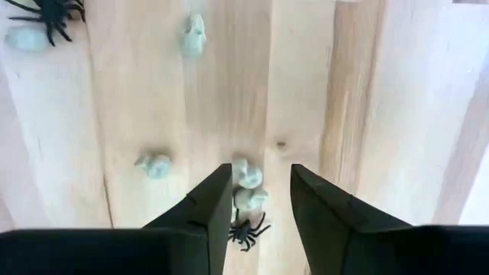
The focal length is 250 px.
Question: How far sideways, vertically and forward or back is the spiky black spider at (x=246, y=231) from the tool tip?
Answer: 0.8 centimetres left, then 5.4 centimetres down, then 2.7 centimetres forward.

